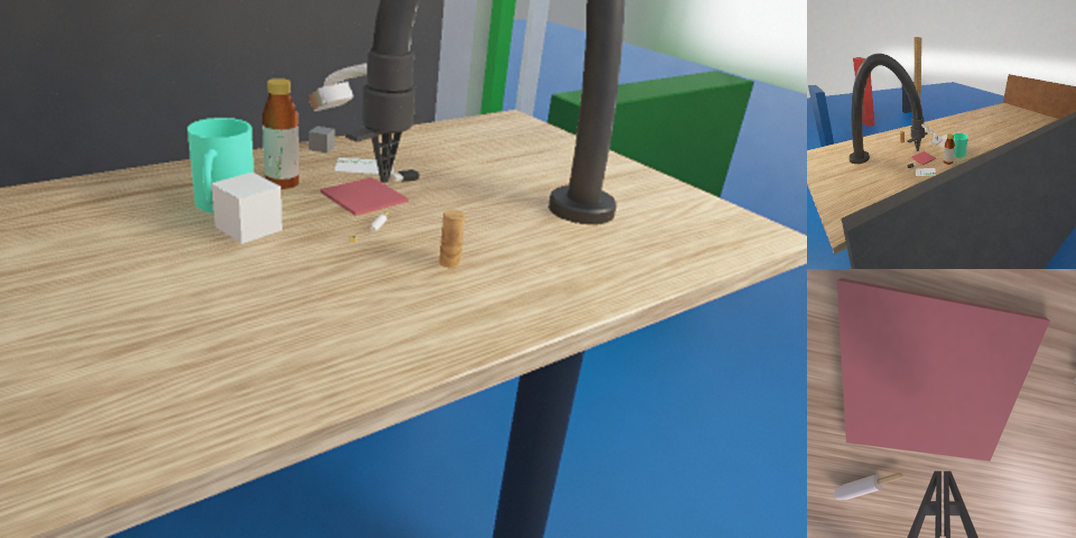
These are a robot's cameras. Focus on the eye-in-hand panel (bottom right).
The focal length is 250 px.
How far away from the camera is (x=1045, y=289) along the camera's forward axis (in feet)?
0.33

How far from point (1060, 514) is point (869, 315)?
19.8 cm

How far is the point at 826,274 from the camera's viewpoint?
0.322ft

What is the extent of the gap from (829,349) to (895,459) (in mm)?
79

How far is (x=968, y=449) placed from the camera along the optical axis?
14.6 centimetres

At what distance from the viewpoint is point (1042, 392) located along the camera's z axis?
0.13m

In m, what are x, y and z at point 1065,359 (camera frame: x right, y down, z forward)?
(0.060, -0.021, 0.119)

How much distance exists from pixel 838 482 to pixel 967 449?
0.316 ft

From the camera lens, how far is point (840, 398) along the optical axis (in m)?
0.13

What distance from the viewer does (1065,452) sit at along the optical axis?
15.5 cm

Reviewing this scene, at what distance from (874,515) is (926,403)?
4.81 inches

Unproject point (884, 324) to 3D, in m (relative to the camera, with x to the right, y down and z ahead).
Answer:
(-0.024, -0.033, 0.104)

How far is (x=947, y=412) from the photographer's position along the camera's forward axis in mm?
131

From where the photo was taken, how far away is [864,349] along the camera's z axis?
0.11 metres

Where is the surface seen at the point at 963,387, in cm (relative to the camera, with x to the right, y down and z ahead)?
(1.1, -0.8, 12.2)

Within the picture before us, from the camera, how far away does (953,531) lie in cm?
21.0

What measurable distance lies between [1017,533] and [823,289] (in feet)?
0.73
